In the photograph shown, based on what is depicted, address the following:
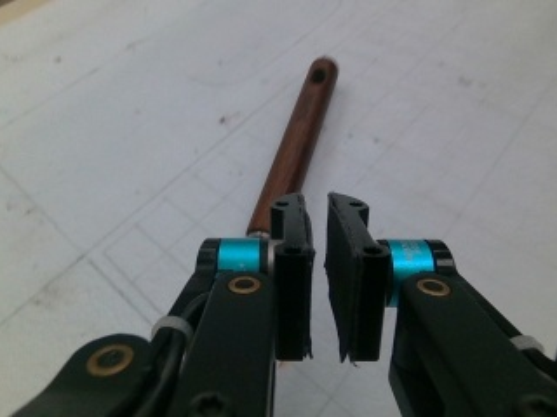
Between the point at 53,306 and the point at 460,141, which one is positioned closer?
the point at 53,306

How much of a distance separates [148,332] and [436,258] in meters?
0.12

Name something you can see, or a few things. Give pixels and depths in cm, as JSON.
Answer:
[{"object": "handle", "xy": [293, 148], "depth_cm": 19.0}]

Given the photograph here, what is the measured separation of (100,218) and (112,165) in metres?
0.04

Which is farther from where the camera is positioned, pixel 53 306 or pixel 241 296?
pixel 53 306

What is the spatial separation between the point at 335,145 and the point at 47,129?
0.576ft

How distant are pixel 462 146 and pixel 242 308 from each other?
0.568ft

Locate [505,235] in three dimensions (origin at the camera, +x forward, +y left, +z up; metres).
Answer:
(0.163, -0.099, -0.012)

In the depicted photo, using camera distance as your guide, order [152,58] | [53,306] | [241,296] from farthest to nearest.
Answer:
[152,58], [53,306], [241,296]

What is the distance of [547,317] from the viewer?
14.3cm

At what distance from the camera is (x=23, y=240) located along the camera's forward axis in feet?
0.60

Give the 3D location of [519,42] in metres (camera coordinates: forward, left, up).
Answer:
(0.241, -0.156, 0.107)

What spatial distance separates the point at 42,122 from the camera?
23.4 cm

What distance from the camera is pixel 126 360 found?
52 millimetres

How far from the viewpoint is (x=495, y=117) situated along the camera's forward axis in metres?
0.20

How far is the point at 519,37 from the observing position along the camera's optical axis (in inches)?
9.64

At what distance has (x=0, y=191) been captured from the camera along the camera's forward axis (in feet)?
0.67

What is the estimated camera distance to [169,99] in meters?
0.24
